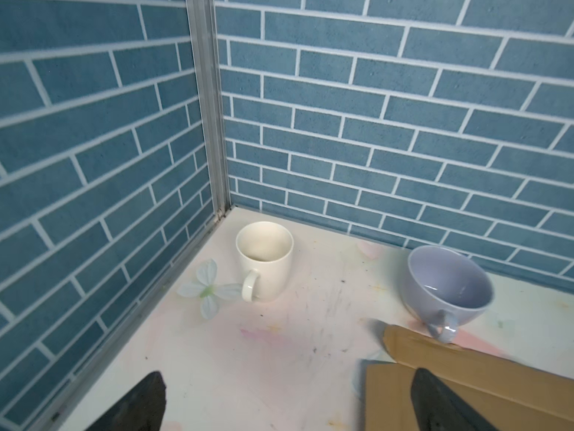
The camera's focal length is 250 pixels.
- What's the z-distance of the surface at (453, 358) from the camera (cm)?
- 34.6cm
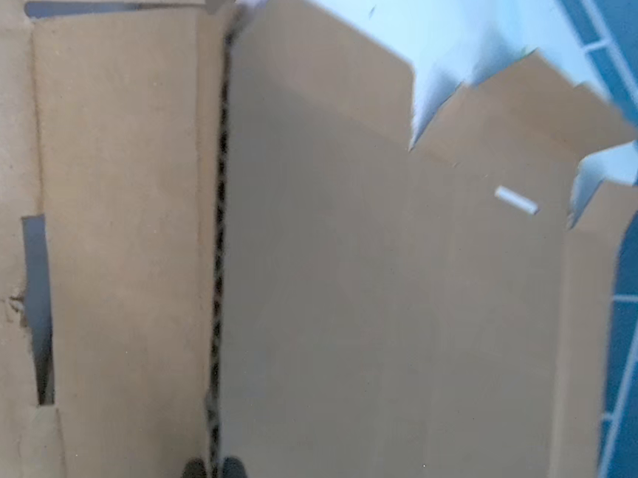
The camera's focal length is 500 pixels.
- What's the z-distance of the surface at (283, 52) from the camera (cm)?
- 28.8cm
